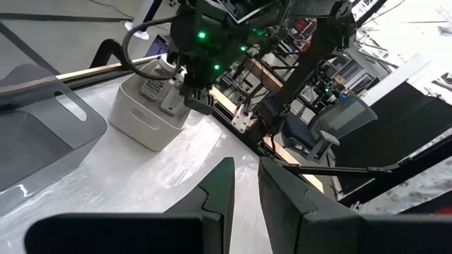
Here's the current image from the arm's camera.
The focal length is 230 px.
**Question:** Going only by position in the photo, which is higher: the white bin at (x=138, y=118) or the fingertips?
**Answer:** the white bin at (x=138, y=118)

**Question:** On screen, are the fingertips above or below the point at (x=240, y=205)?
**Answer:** above

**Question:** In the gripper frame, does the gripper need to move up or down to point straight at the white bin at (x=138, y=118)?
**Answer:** down

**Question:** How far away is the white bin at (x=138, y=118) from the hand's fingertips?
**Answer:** 0.336 metres

